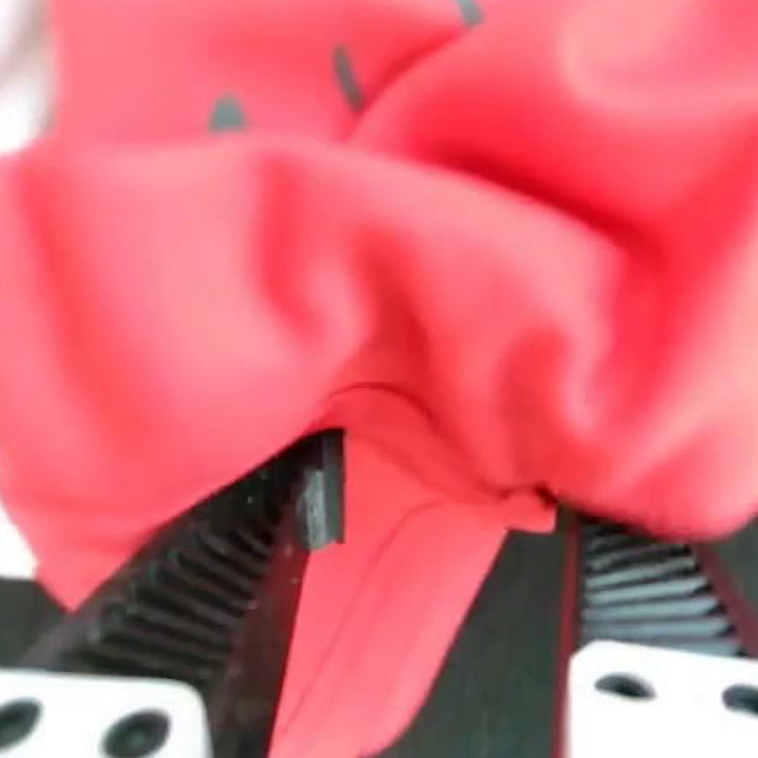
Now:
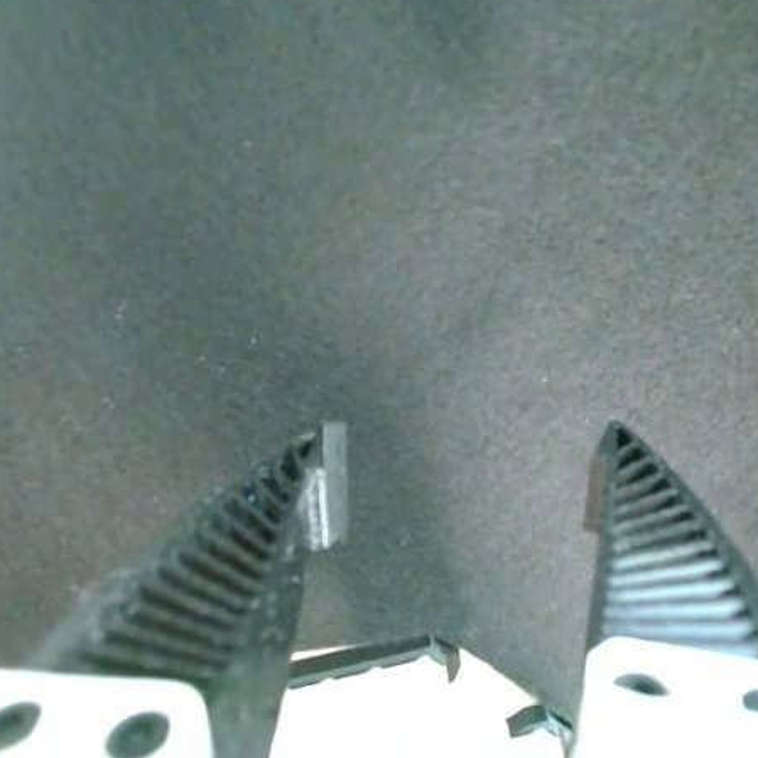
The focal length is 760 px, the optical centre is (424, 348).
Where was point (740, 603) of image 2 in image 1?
on the gripper
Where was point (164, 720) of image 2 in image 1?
on the gripper
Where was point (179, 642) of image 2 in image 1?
on the gripper
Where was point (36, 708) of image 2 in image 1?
on the gripper
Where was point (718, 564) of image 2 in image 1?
on the gripper
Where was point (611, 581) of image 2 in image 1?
on the gripper
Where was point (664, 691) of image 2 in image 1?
on the gripper
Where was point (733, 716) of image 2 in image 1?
on the gripper
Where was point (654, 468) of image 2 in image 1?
on the gripper
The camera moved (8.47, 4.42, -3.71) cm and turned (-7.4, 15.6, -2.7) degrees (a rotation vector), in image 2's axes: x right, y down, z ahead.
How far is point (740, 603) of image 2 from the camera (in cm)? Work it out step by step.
Same point in image 1: it moves with the camera, so can't triangulate
Depth ≈ 8.8 cm
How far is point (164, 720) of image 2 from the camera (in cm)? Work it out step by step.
Same point in image 1: it moves with the camera, so can't triangulate
Depth ≈ 7.1 cm
